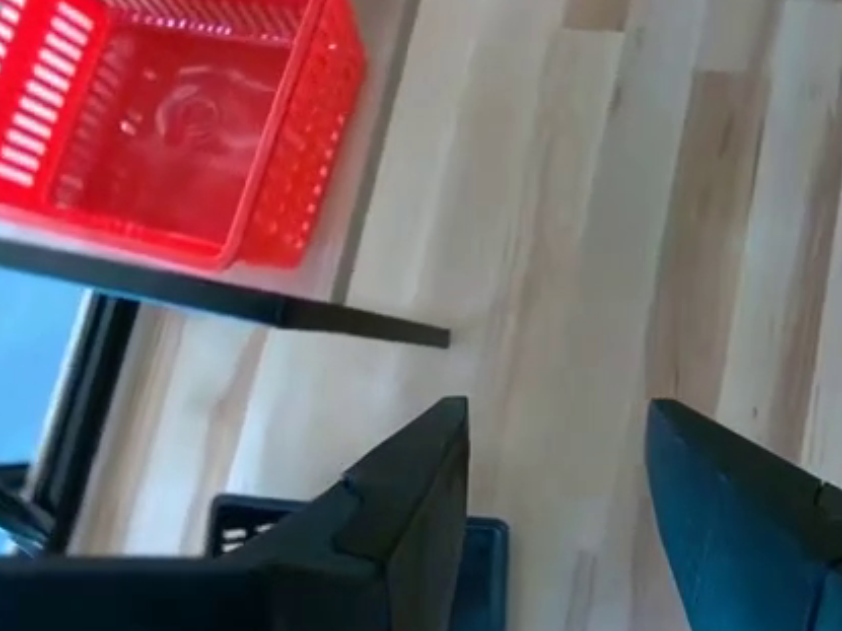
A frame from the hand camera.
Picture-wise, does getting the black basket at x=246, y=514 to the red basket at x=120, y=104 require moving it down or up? Up
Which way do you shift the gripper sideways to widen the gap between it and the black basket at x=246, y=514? Right
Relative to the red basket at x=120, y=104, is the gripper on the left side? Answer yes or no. No
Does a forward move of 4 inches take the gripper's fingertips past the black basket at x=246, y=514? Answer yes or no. No
